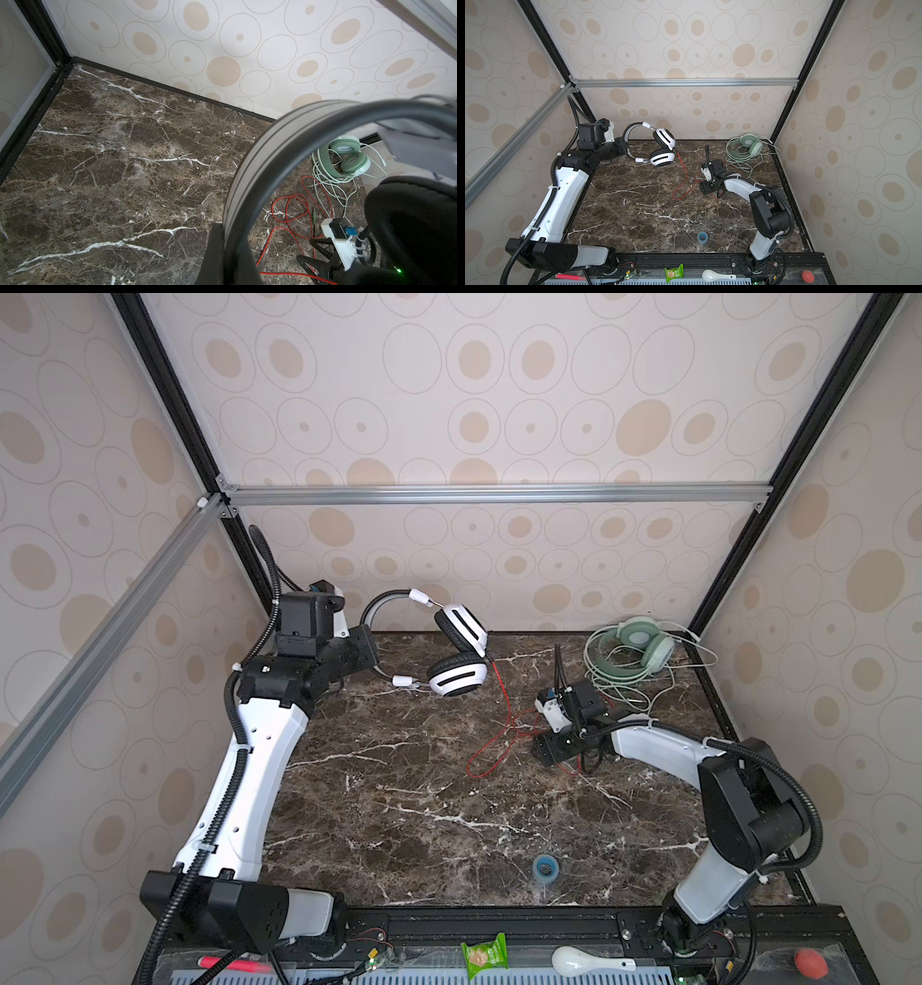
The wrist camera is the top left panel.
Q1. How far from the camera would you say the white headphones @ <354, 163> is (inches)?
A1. 24.4 inches

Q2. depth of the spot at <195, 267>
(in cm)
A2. 36.0 centimetres

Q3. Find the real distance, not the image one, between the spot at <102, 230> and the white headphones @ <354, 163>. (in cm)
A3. 81.2 centimetres

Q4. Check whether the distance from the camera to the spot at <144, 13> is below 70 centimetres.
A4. yep

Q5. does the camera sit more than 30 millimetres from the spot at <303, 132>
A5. yep

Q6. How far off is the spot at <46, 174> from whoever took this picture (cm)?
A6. 32.4 centimetres

